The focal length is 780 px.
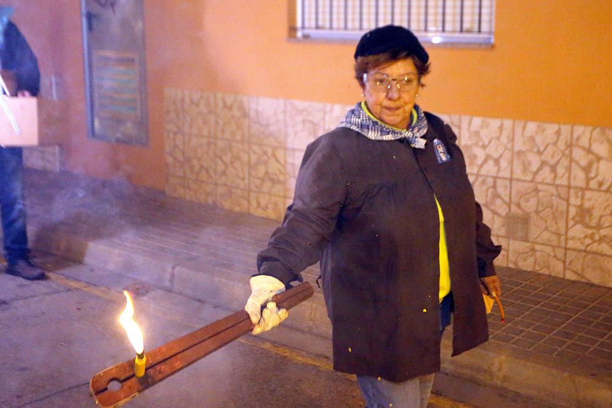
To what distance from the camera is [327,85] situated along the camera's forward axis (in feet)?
24.6

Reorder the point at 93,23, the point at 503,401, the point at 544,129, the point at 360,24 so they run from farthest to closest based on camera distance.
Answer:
the point at 93,23
the point at 360,24
the point at 544,129
the point at 503,401

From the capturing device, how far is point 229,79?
8289mm

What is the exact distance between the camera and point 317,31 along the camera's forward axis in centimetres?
768

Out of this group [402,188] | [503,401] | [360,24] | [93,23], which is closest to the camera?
[402,188]

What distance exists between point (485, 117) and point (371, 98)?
3570 mm

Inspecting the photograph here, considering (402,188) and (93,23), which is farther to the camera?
(93,23)

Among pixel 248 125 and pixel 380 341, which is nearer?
pixel 380 341

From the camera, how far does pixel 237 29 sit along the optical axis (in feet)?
26.7

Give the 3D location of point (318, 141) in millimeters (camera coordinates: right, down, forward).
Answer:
(49, -243, 3041)

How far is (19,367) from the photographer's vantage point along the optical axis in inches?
197

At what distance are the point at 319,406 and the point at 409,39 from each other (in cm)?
235

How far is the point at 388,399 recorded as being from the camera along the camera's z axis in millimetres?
2957

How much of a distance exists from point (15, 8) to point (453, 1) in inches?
251

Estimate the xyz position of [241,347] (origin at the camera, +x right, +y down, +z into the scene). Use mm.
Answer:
(-449, 1001, 5430)

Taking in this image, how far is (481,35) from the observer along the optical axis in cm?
653

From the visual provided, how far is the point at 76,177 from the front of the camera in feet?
32.9

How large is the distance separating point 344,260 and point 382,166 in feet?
1.27

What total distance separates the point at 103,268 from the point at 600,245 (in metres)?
4.35

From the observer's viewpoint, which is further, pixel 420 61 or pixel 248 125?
pixel 248 125

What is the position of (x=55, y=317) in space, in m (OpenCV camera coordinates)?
(-1.91, 0.87, 5.97)

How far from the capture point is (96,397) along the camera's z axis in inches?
86.0

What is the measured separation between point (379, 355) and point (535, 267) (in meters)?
3.71
